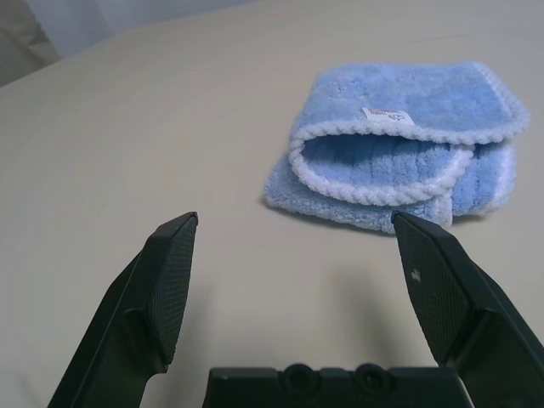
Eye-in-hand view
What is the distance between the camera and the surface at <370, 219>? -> Approximately 19.2 centimeters.
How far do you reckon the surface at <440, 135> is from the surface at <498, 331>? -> About 11.7 centimeters.
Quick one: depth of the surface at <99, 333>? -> The surface at <99, 333> sits about 7.1 centimeters away.
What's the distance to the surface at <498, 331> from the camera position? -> Looks like 7.4 centimeters.
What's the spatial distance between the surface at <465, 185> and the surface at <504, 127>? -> Around 3.4 centimeters, point to point.
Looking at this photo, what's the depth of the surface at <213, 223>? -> Estimated at 24.2 centimeters.
